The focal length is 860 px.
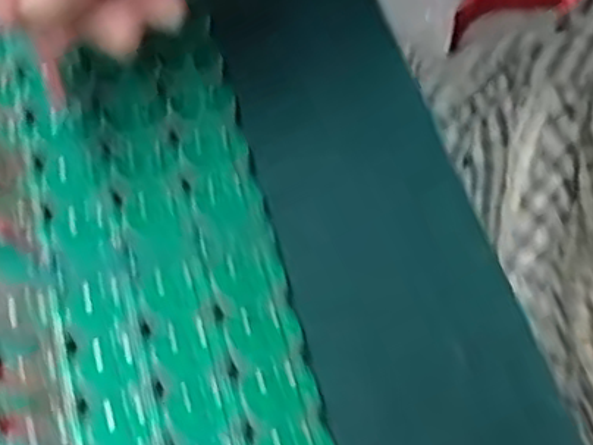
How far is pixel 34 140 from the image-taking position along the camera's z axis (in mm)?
277

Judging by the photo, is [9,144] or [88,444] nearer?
[88,444]

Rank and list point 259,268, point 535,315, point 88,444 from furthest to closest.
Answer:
point 535,315, point 259,268, point 88,444

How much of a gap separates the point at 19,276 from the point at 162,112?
73mm

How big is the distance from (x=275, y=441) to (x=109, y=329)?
0.058 meters

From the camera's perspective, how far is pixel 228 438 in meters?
0.235

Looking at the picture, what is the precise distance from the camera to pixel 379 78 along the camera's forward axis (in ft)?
1.091

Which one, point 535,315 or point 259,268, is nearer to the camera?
point 259,268

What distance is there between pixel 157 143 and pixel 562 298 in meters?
0.161

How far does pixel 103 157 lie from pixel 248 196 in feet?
0.160

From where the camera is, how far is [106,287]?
0.254 meters

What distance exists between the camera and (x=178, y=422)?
0.236 meters

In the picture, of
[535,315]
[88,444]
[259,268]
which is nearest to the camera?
[88,444]

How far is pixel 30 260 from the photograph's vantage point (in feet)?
0.831

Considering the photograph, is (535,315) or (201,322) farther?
(535,315)

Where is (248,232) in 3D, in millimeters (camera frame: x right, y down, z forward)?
(-15, 3, 266)

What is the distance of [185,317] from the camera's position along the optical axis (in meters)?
0.251

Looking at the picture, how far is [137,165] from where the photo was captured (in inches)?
10.84

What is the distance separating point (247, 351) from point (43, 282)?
0.065 meters

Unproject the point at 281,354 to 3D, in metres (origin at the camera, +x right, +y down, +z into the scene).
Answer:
(-0.005, 0.039, 0.250)

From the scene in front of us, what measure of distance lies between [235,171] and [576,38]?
0.683ft

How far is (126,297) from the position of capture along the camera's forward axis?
252 mm

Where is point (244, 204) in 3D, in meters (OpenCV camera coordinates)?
(-0.017, -0.005, 0.270)
